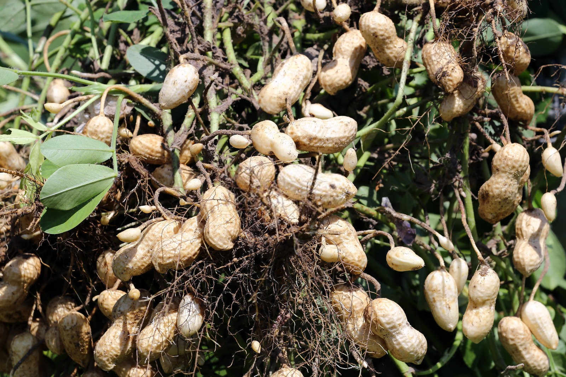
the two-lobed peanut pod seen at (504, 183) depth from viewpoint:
0.35 metres
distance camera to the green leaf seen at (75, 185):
0.32 metres
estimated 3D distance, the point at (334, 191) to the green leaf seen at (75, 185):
0.12 metres
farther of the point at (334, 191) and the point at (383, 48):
the point at (383, 48)
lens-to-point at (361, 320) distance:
0.33 metres
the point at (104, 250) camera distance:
0.37 metres
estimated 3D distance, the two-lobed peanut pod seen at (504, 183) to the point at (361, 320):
0.10 metres
